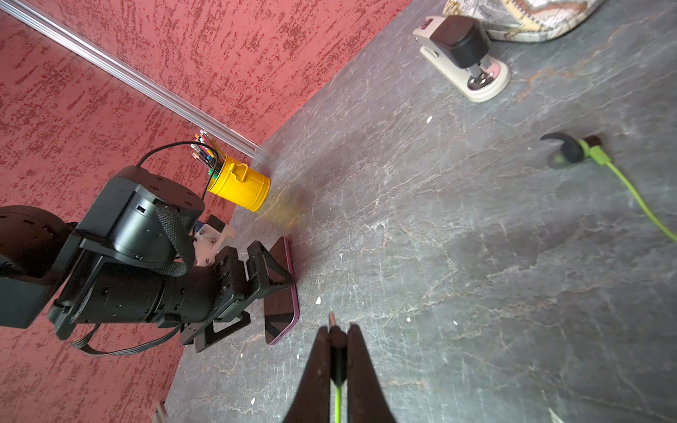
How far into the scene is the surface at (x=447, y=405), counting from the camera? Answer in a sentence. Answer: The surface at (x=447, y=405) sits 15.8 cm from the camera.
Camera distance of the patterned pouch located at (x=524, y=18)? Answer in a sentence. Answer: In this image, the depth of the patterned pouch located at (x=524, y=18) is roughly 20.1 cm.
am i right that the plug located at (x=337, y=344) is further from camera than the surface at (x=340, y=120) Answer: No
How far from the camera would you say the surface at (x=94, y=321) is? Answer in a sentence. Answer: The surface at (x=94, y=321) is at a depth of 19.0 cm.
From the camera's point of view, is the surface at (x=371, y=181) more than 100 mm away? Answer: Yes
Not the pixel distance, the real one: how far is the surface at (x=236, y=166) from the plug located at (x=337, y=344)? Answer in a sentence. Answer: The plug located at (x=337, y=344) lies at a distance from the surface at (x=236, y=166) of about 51.7 cm.
